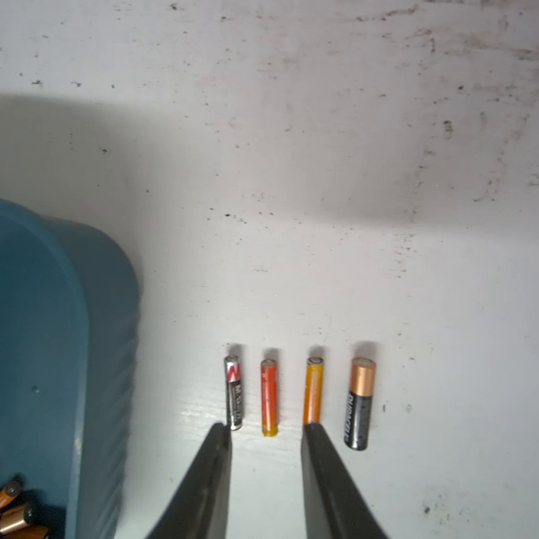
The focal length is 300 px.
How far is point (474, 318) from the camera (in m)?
0.172
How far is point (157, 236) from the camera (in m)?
0.188
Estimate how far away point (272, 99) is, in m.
0.172
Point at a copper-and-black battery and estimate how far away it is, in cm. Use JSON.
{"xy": [358, 410], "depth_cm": 17.3}
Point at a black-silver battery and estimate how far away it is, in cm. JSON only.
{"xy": [232, 362], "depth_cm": 18.2}
